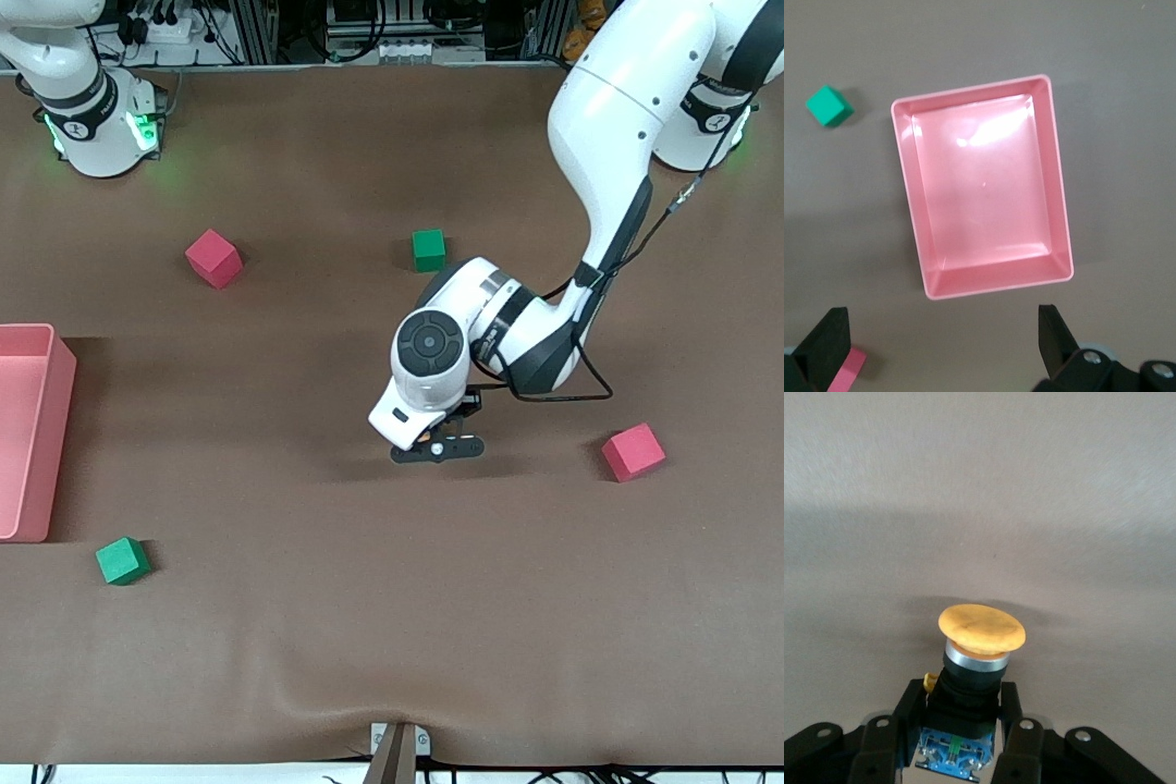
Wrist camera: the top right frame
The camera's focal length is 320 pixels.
Query: By how much should the gripper move forward to bring its tips level with the pink bin near 1059,200 in mm? Roughly is fine.
Result: 355 millimetres
Query: Is the pink bin near 1059,200 found on the right side of the jaws from the camera's view?
Result: yes
